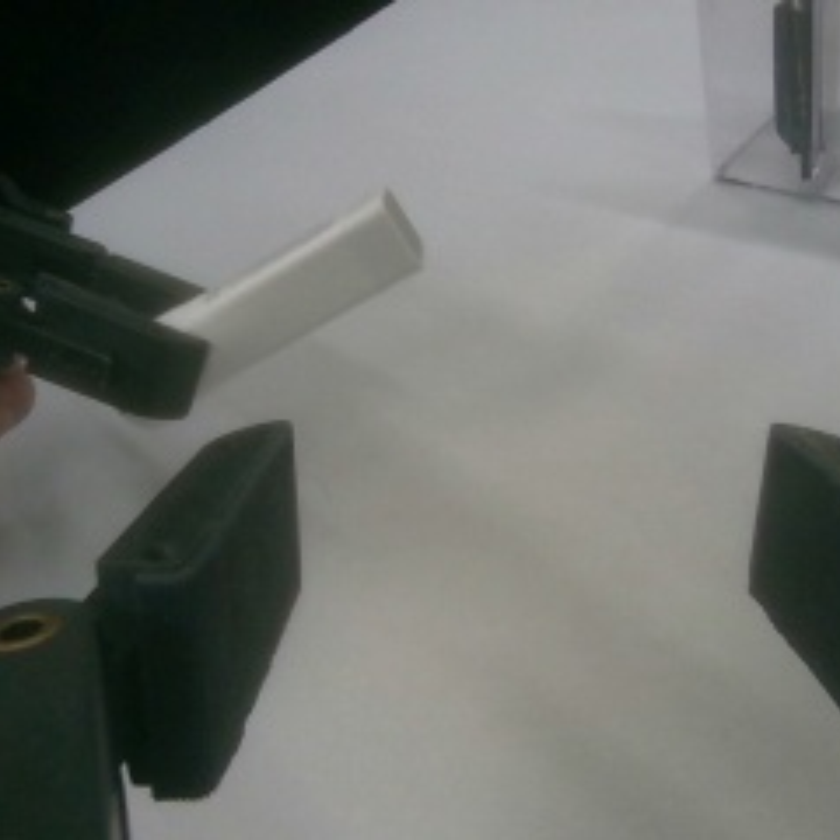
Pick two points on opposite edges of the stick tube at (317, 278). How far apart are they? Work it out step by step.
Physical span ~ 6.0 cm
Edges: (208, 341), (411, 225)
Span in pixels = sqrt((411 - 208)**2 + (341 - 225)**2) = 234 px
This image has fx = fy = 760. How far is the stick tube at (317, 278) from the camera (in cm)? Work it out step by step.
Distance = focal length * physical span / span in pixels = 760 * 6.0 / 234 = 19.5 cm
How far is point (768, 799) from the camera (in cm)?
14.7
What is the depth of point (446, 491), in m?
0.224
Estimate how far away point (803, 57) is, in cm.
23.3
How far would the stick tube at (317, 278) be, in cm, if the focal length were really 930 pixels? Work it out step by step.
Distance = focal length * physical span / span in pixels = 930 * 6.0 / 234 = 23.8 cm
